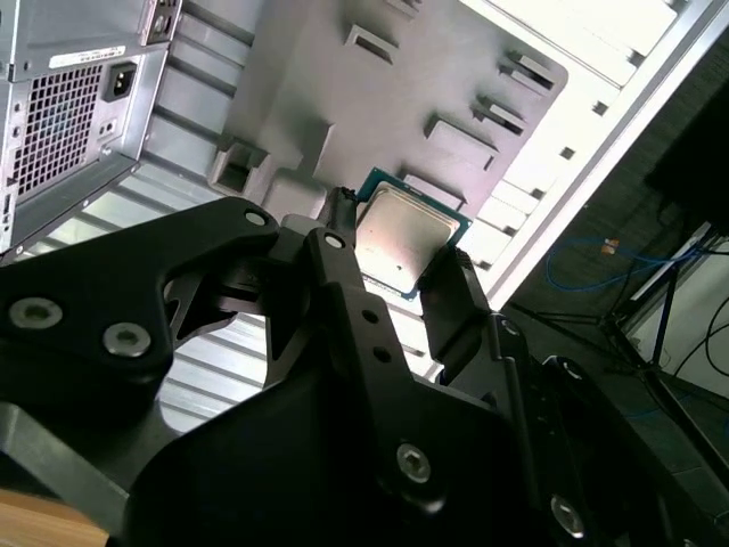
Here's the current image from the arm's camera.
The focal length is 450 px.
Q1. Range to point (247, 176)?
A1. 335 mm

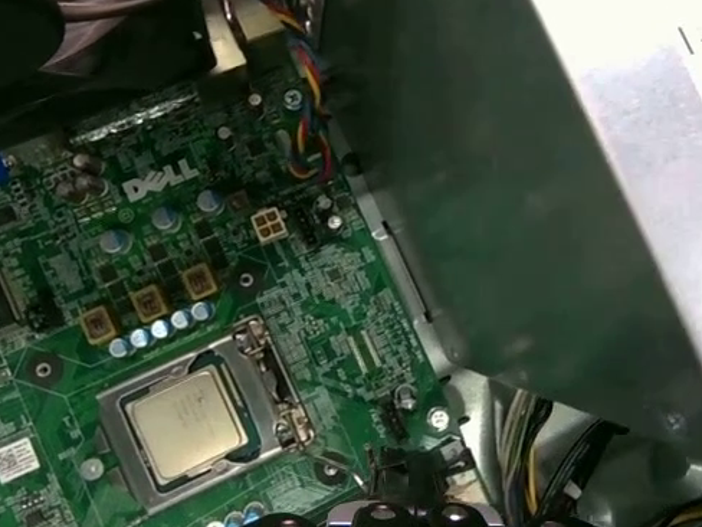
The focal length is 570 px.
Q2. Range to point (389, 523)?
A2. 102 mm

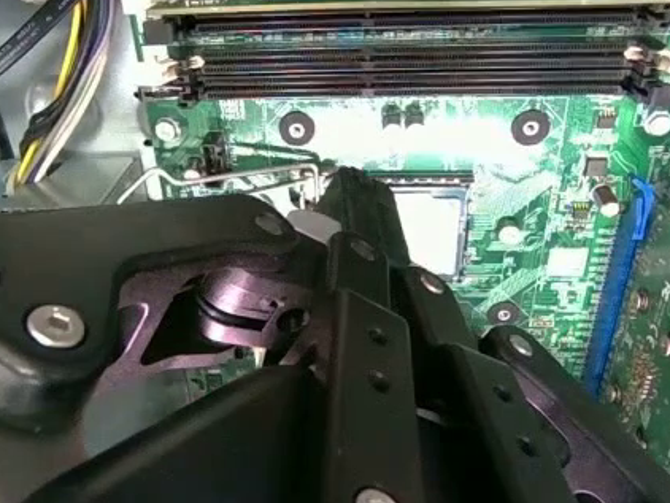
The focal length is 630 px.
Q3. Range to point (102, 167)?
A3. 217 mm

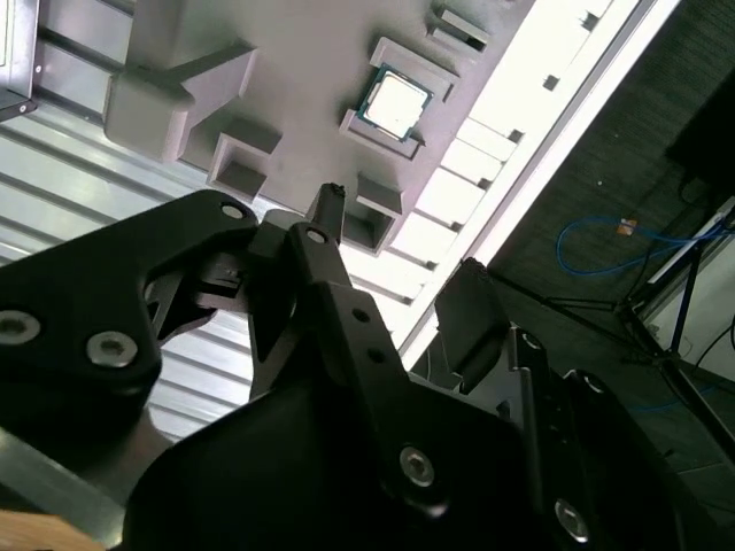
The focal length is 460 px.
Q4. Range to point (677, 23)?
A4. 1007 mm

